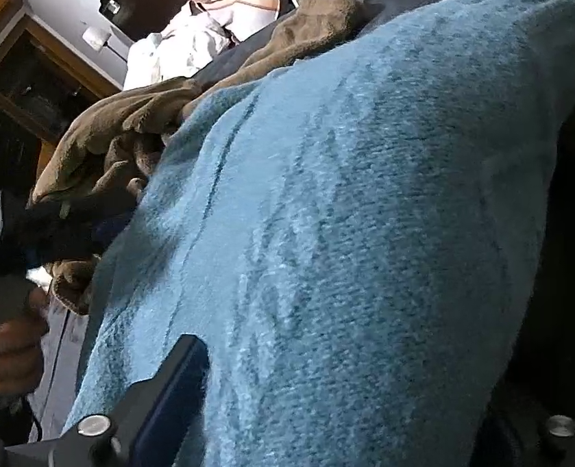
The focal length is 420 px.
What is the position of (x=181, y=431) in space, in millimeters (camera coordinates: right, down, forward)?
(-25, 45, 87)

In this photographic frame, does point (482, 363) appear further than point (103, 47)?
No

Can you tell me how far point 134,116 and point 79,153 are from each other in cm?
8.0

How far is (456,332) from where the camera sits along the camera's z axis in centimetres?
7.6

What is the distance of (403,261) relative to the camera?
0.079 metres

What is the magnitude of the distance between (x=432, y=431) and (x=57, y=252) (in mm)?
191

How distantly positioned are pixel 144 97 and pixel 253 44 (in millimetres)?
173

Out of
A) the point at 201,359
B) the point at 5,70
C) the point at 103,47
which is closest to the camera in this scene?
the point at 201,359

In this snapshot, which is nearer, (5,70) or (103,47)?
(103,47)

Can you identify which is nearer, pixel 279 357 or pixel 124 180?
pixel 279 357

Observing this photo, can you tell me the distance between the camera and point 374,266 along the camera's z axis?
0.079 metres

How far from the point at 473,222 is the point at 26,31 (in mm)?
4894

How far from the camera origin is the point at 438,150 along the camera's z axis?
0.085 m

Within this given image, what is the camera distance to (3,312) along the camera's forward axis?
0.216 m

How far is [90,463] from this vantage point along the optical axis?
65 mm

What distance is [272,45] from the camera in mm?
386

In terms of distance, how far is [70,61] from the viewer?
3.756 meters

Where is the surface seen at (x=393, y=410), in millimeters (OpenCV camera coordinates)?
(18, 32, 70)

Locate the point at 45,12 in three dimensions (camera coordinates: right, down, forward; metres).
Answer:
(-2.335, -2.036, 3.114)

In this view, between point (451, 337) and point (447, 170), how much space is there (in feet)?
0.115

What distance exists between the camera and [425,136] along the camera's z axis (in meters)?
0.086

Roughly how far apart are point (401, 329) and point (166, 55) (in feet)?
5.632

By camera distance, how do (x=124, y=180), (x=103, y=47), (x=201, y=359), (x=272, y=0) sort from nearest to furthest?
1. (x=201, y=359)
2. (x=124, y=180)
3. (x=272, y=0)
4. (x=103, y=47)
